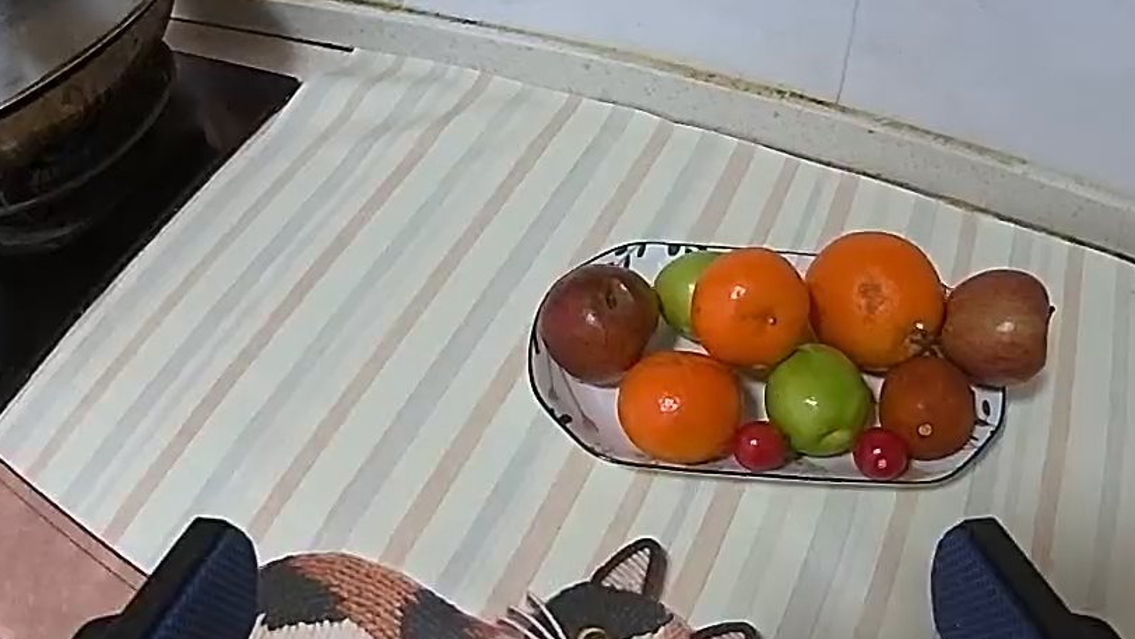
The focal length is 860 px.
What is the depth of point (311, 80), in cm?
69.7
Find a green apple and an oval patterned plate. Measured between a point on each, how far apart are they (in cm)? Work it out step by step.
Green apple: pixel (818, 400), depth ~ 41.7 cm
Oval patterned plate: pixel (983, 428), depth ~ 43.3 cm
Offset across the image ~ 10.5 cm
Depth offset = 43.3 - 41.7 = 1.6 cm
Distance = sqrt(offset across the image**2 + depth offset**2) = sqrt(10.5**2 + 1.6**2) = 10.6 cm
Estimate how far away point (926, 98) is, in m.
0.55
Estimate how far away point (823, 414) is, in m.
0.41
